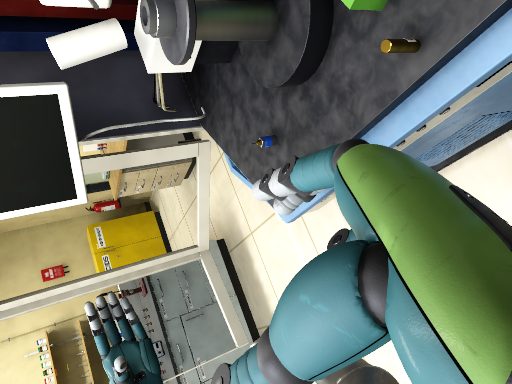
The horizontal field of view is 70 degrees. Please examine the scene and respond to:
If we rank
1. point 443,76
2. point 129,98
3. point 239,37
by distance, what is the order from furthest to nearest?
point 129,98
point 239,37
point 443,76

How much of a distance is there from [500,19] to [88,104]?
1147mm

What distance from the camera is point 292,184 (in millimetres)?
180

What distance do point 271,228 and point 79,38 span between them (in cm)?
242.5

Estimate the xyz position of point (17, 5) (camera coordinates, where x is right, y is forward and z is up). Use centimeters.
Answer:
(-68.5, 105.6, 53.6)

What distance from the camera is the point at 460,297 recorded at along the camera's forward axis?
2.87 inches

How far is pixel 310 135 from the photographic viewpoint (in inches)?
33.12

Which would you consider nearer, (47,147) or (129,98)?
(47,147)

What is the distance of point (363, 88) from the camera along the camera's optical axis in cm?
68.5

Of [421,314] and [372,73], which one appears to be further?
[372,73]

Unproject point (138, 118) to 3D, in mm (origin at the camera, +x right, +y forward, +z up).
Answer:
(-407, 1273, 255)

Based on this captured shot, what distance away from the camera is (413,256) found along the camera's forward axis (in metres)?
0.085

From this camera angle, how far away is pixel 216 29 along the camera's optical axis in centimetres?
70.4

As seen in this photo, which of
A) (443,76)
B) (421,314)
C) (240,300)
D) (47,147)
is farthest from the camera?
(240,300)

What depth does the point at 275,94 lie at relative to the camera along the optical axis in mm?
925

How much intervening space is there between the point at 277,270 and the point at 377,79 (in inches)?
102.13

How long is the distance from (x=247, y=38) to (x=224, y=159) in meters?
2.802

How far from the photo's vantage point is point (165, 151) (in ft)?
4.278

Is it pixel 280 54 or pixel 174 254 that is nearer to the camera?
pixel 280 54

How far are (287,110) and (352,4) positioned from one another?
1.122 feet

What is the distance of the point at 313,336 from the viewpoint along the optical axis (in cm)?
10.1

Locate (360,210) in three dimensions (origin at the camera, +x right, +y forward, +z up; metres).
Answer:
(0.031, 0.109, -0.005)

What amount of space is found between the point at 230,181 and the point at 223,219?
51.5 centimetres
